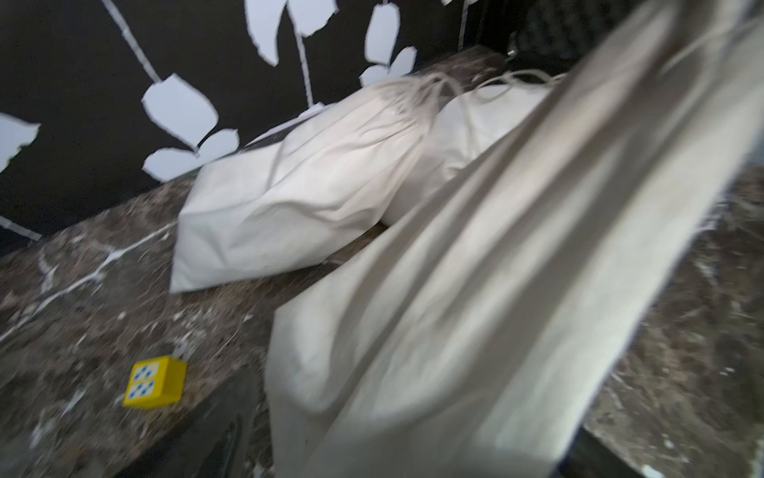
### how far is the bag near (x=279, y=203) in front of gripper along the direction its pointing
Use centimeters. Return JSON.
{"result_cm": 14.2}

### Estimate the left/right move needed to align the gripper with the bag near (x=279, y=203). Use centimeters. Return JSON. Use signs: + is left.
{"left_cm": 7.7}

